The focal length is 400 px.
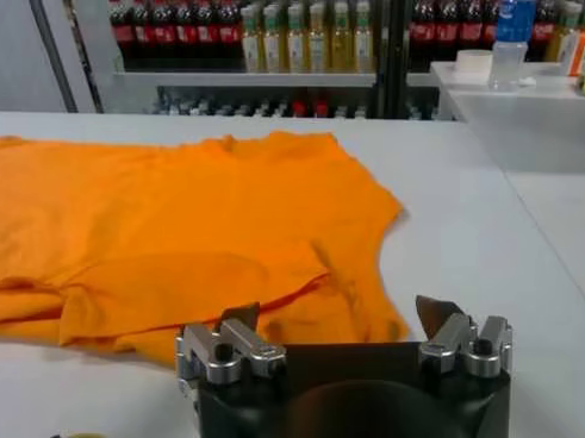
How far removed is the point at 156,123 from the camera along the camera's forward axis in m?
0.636

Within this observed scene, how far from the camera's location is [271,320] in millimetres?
251

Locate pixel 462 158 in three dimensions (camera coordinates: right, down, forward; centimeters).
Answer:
(20.7, -7.3, 46.1)

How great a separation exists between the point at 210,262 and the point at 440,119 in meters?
0.994

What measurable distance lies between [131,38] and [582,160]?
1.342m

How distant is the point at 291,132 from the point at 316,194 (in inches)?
8.01

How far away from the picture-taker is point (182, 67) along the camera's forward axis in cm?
134.9

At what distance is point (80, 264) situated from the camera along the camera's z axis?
321mm

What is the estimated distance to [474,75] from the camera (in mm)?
898

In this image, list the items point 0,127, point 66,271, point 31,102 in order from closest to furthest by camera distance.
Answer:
1. point 66,271
2. point 0,127
3. point 31,102

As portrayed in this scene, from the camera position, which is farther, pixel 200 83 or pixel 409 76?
pixel 200 83

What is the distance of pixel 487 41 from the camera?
114.2 centimetres

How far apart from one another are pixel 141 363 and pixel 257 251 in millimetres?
117

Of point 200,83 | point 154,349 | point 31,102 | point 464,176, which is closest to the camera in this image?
point 154,349

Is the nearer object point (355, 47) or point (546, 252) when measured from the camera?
point (546, 252)

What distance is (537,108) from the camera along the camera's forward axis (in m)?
0.641

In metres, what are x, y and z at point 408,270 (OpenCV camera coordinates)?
(0.087, 0.039, 0.289)

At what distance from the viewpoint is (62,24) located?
6.333 ft

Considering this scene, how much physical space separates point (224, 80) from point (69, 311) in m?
1.182

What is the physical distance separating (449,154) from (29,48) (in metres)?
2.241

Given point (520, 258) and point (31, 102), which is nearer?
point (520, 258)

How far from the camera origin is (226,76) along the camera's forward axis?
1.300 m

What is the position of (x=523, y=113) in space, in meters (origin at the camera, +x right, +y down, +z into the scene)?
(0.383, -0.175, 0.618)
